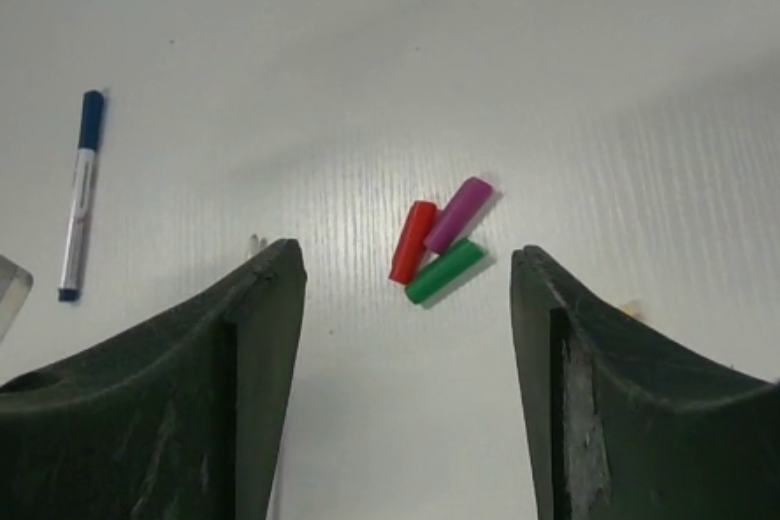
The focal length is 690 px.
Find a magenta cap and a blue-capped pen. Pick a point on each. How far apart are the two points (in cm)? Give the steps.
Magenta cap: at (476, 190), depth ≈ 33.1 cm
Blue-capped pen: at (93, 101), depth ≈ 46.4 cm
Offset across the image ≈ 25.7 cm
Depth offset = 46.4 - 33.1 = 13.3 cm
Distance = √(offset across the image² + depth offset²) = √(25.7² + 13.3²) = 28.9 cm
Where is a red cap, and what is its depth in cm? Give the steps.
Position in the image: (422, 215)
Edges: (400, 281), (426, 201)
Apparent size = √((426 - 400)² + (281 - 201)²) = 84 px
Physical size ≈ 4.1 cm
Distance = focal length · physical size / apparent size = 690 · 4.1 / 84 = 33.7 cm
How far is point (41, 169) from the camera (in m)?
0.478
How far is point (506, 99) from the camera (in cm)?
34.6
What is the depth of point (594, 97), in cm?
32.8
